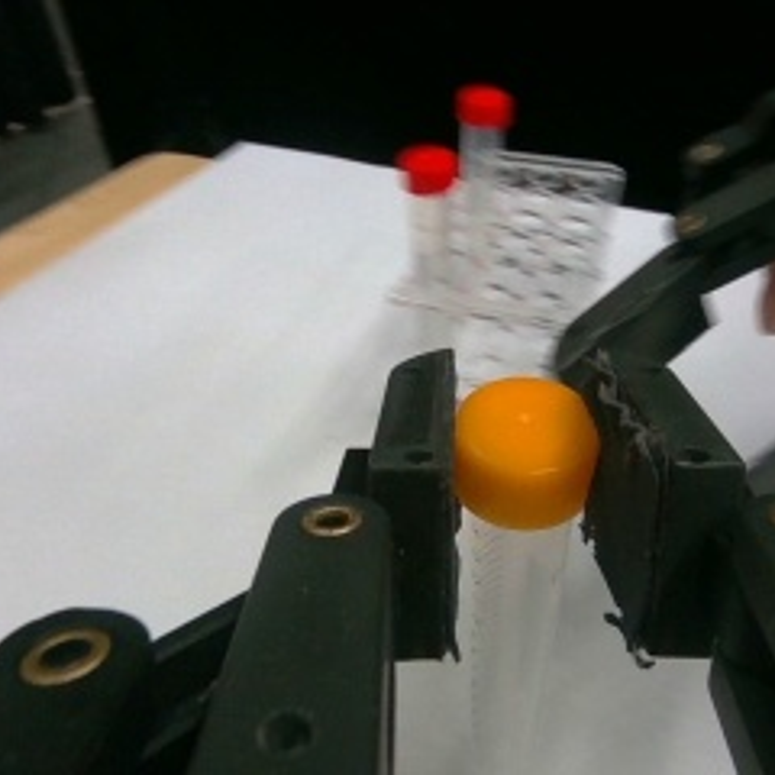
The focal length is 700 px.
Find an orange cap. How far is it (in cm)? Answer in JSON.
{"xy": [527, 444], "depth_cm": 8.4}
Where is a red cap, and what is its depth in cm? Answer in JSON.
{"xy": [485, 104], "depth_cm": 31.3}
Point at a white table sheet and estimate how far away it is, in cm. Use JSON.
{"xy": [62, 466], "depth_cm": 31.4}
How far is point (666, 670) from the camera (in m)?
0.24
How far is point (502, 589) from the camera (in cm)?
10.2
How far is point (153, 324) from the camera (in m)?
0.40
